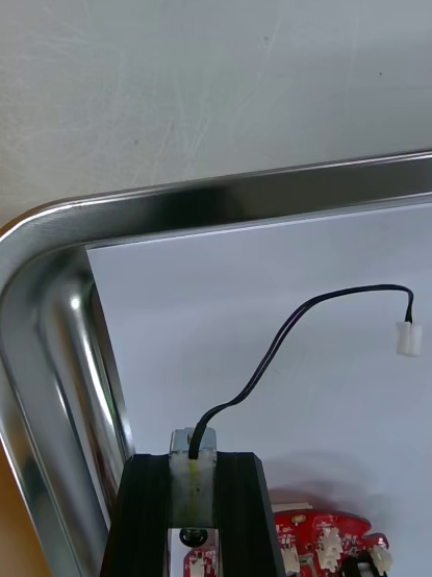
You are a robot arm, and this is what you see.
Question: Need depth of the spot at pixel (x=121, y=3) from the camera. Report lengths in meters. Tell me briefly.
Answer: The camera is separated from the spot at pixel (x=121, y=3) by 0.111 m.

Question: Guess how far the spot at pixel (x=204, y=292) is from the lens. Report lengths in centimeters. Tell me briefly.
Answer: The camera sees the spot at pixel (x=204, y=292) at a depth of 14.3 cm.

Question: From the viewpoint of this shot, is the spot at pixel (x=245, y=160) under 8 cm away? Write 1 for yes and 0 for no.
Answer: 0

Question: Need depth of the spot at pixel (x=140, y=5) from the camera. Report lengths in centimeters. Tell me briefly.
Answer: The distance from the camera to the spot at pixel (x=140, y=5) is 11.2 cm.

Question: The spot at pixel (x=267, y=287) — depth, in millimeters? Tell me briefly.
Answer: The estimated depth of the spot at pixel (x=267, y=287) from the camera is 145 mm.

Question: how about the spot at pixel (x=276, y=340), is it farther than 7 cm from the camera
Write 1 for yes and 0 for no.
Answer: 1

